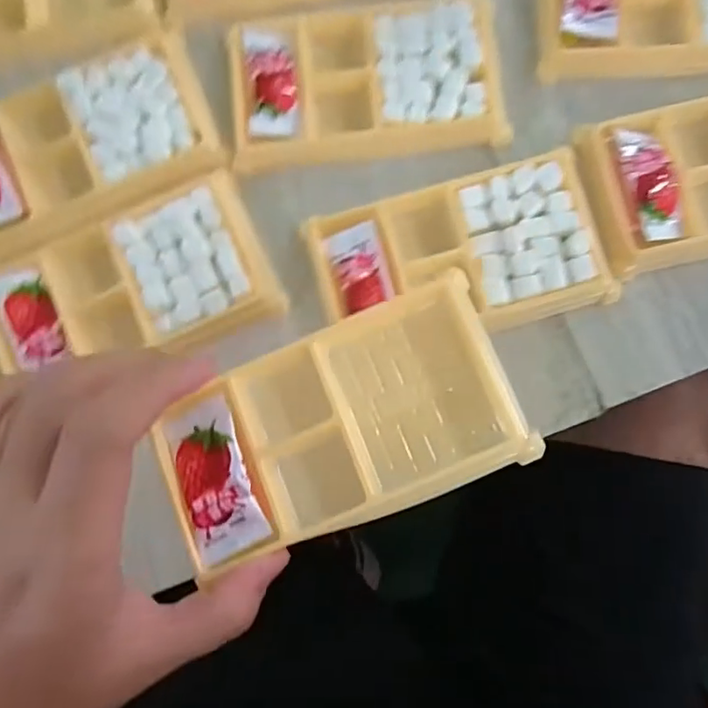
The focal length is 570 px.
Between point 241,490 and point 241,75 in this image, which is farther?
point 241,75

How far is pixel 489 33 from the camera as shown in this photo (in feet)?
0.941

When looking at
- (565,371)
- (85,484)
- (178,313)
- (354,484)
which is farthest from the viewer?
(178,313)

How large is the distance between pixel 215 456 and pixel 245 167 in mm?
153

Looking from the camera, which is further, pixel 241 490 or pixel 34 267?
pixel 34 267

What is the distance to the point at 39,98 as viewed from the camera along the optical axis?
0.327 metres

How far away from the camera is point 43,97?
328 millimetres

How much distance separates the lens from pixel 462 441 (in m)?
0.210

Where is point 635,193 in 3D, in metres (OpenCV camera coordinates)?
(0.131, -0.074, 0.253)

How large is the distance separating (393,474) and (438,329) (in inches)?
2.31

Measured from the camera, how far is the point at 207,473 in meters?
0.218

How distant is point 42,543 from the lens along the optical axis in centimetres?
17.4

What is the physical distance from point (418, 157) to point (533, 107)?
62 mm

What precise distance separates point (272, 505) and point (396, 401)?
0.060 m

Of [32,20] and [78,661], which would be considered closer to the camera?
[78,661]

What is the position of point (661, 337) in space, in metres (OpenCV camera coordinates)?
(0.146, -0.008, 0.254)

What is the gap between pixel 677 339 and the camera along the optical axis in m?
0.252

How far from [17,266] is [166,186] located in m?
0.082

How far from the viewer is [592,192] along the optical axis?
268 millimetres

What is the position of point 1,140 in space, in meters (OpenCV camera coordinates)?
(-0.171, -0.104, 0.315)

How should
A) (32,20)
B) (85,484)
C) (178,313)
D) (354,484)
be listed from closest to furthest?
(85,484) < (354,484) < (178,313) < (32,20)

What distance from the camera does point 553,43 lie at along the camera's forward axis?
0.277 metres

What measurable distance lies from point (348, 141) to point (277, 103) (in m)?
0.038
